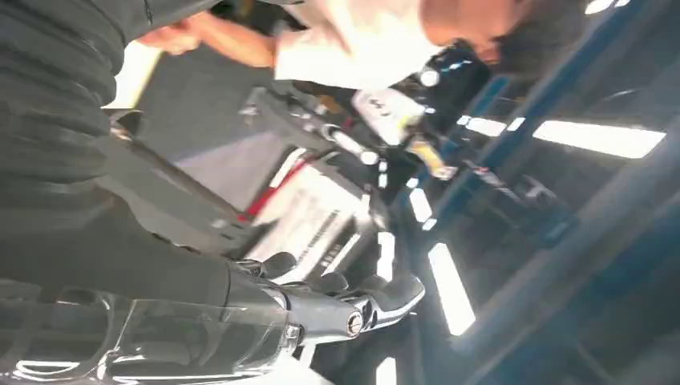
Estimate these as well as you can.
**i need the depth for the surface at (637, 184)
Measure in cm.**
194.5 centimetres.

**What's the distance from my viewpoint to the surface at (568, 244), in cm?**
It's roughly 211.8 centimetres from the lens.

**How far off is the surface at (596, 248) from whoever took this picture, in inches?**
Somewhere near 81.1 inches.

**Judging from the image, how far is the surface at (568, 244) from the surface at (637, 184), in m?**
Estimated: 0.491 metres.

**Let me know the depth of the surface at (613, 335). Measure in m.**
Close to 1.844 metres.

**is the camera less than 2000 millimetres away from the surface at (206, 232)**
yes

